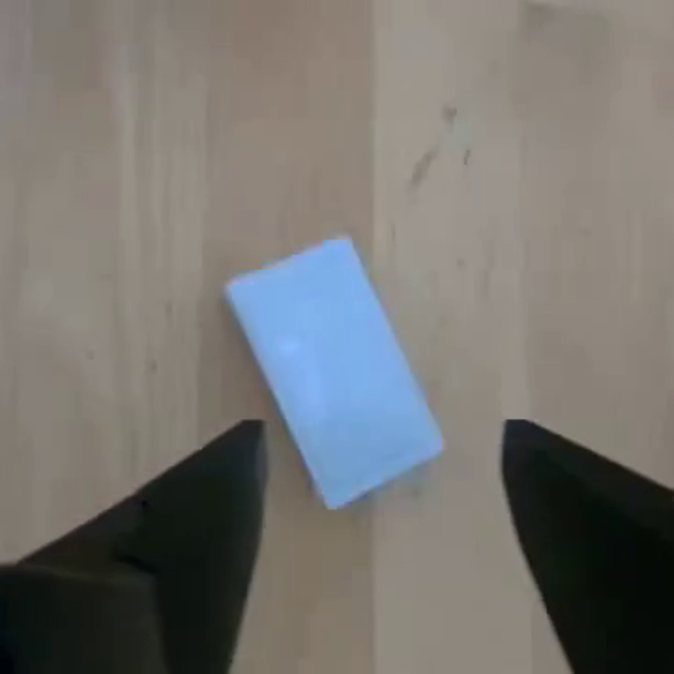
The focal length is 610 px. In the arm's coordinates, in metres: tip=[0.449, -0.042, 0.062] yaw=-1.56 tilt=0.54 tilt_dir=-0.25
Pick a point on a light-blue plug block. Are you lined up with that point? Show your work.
Light-blue plug block: at (307, 306)
Where the gripper would land: (345, 442)
Offset right in the image ≈ -0.009 m
Offset up in the image ≈ 0.032 m
Image right, in the arm's axes = (cos(yaw), sin(yaw)) = (cos(-1.56), sin(-1.56)) = (0.011, -1.000)
Image up, in the arm's axes = (-sin(yaw), cos(yaw)) = (1.000, 0.011)
Move = offset right · image right + offset up · image up = -0.009 · (0.011, -1.000) + 0.032 · (1.000, 0.011) = (0.032, 0.009) m
Target = tip + move = (0.449, -0.042) + (0.032, 0.009) = (0.481, -0.033) m
Length of the move = √(0.032² + 0.009²) = 0.033 m
Lined up (within 0.02 m)? 0.033 ≥ 0.02, so no
